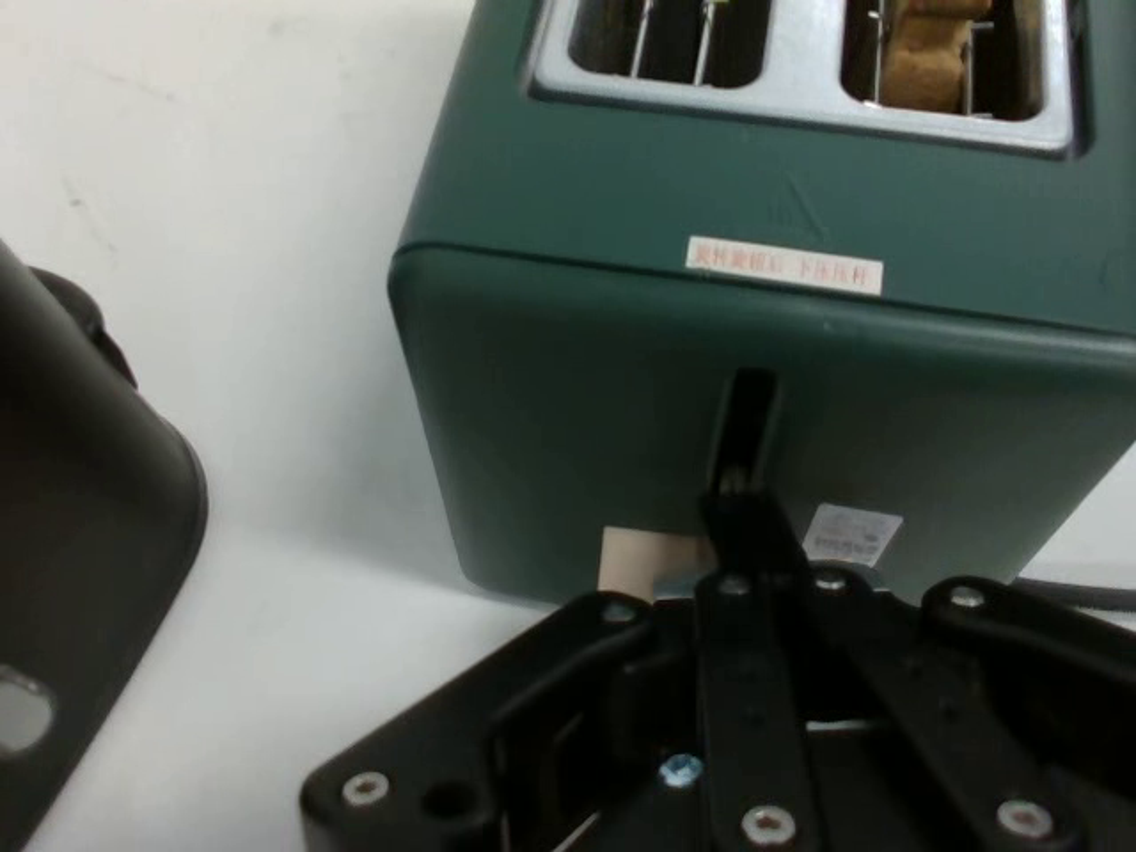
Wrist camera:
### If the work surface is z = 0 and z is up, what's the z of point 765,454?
0.122 m

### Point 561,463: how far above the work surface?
0.104 m

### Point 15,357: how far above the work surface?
0.109 m

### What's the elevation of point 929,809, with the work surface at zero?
0.193 m

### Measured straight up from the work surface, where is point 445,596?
0.000 m

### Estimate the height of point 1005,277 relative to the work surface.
0.163 m

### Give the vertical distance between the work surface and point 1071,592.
0.000 m

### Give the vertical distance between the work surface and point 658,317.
0.158 m

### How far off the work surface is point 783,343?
0.157 m

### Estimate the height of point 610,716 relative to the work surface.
0.162 m

